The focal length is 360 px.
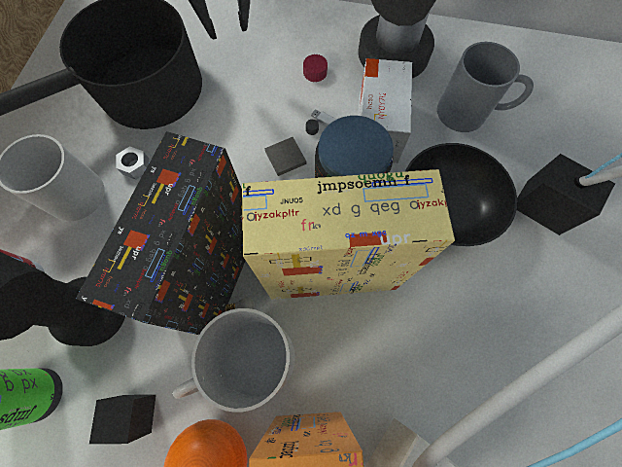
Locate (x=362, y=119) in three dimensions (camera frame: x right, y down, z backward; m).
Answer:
(0.055, -0.123, -0.384)

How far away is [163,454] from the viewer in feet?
1.337

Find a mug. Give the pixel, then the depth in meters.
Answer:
(478, 97), 0.482 meters

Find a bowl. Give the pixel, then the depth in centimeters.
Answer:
(471, 191), 51.1 centimeters

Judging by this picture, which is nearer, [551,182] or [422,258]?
[422,258]

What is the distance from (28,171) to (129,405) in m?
0.338

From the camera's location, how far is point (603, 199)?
16.88 inches

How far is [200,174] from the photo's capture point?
0.981 ft

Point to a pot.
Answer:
(123,57)

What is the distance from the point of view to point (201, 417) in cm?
42.0

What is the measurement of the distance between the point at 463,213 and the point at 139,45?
58.4 cm

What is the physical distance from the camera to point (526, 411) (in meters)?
0.422

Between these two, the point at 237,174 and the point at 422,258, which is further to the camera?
the point at 237,174

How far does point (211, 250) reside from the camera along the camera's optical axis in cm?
34.8

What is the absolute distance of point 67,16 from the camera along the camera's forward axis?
2.081 feet

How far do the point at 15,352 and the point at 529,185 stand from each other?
708mm

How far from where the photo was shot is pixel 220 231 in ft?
1.167

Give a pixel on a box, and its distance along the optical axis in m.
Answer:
(174, 240), 0.279 m

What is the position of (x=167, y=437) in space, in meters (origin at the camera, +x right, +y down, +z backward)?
(-0.166, 0.236, -0.413)

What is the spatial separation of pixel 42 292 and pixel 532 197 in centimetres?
56.1

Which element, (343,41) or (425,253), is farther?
(343,41)
